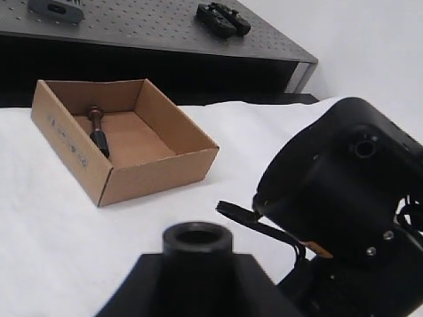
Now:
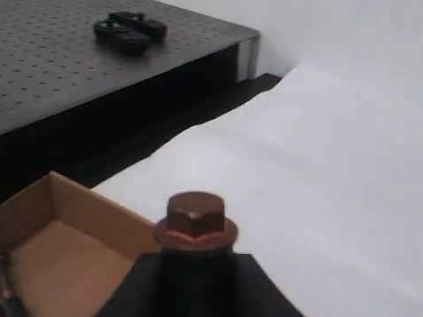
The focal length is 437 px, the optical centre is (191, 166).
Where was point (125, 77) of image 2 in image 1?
[208, 47]
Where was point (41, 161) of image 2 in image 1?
[132, 77]
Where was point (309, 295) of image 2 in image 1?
hidden
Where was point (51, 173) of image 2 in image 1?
[146, 79]
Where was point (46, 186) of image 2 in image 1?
[140, 85]
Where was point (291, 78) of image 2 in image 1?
[327, 102]
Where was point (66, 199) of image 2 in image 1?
[147, 99]
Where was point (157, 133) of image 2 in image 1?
[214, 96]
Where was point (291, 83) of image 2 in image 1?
[326, 104]
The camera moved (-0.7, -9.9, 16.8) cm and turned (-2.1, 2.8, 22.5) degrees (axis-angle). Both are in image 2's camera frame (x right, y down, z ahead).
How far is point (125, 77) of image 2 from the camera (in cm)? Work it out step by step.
Match in image 1: (208, 47)
Lens distortion: small
Corrected for the turn = (208, 47) rotated by (2.1, -2.8, -22.5) degrees = (137, 37)
Shift in y = 37 - 77 = -40 px
Pixels from centre = 37 - 166 = -129 px
Depth = (focal length × move down - pixels from centre × move ahead) / shift = (437 × (-9.9) - (-129) × 16.8) / (-40) = (-4326.3 - (-2167.2)) / (-40) = -2159.1 / (-40) = 54.0 cm
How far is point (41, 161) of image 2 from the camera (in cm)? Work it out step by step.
Match in image 1: (132, 77)
Lens distortion: small
Corrected for the turn = (132, 77) rotated by (2.1, -2.8, -22.5) degrees = (77, 94)
Shift in y = 94 - 161 = -67 px
Pixels from centre = 94 - 166 = -72 px
Depth = (focal length × move down - pixels from centre × move ahead) / shift = (437 × (-9.9) - (-72) × 16.8) / (-67) = (-4326.3 - (-1209.6)) / (-67) = -3116.7 / (-67) = 46.5 cm
